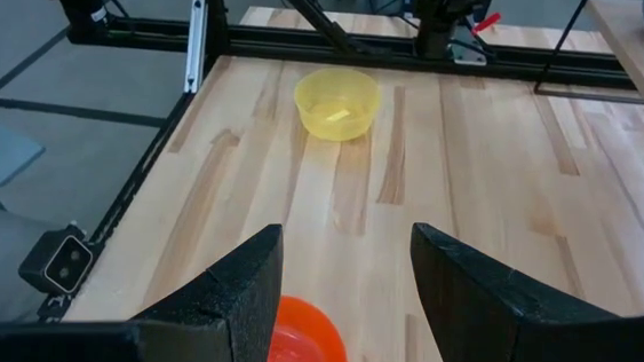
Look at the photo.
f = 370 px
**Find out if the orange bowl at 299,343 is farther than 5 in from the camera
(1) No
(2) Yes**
2

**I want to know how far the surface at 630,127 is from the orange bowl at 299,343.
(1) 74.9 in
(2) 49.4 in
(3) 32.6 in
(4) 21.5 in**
4

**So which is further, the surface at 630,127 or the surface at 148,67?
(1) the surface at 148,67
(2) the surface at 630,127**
1

